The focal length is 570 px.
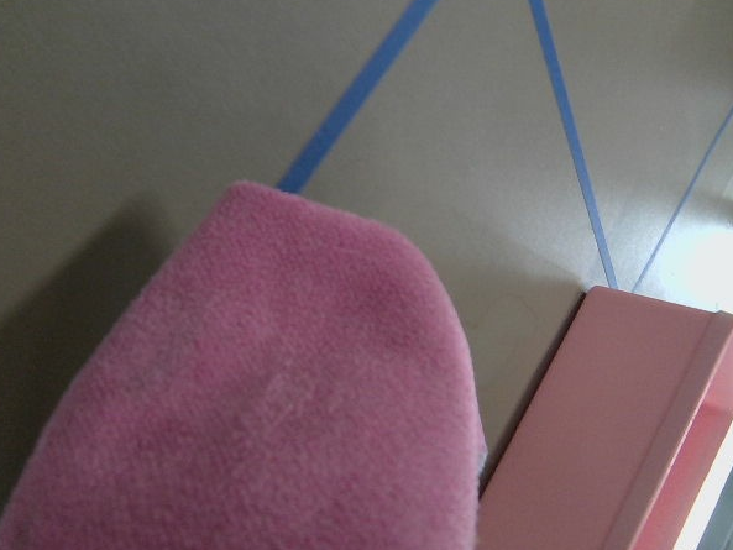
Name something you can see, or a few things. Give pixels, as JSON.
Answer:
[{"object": "cloth", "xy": [250, 401]}]

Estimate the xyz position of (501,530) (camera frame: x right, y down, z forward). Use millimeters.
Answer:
(93, 178, 397)

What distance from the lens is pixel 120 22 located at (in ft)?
0.49

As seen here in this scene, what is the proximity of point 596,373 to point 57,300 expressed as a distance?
36.6 centimetres

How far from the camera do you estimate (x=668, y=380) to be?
388mm

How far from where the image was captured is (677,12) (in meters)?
0.41

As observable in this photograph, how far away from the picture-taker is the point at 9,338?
153mm

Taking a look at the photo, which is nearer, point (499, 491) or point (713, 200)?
point (499, 491)

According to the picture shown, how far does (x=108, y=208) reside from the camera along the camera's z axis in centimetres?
16.2

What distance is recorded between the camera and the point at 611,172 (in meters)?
0.41

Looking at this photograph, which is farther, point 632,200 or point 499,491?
point 632,200

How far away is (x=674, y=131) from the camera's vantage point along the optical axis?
0.48 meters

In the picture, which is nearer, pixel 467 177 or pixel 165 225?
pixel 165 225

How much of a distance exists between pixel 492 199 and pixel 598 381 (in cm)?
18.4

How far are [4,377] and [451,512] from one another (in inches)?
4.89

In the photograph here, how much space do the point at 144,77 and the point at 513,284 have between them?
0.26m

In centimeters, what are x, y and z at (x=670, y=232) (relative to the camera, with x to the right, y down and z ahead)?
(30.0, -4.1, 56.6)

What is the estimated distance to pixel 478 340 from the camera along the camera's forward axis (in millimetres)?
347
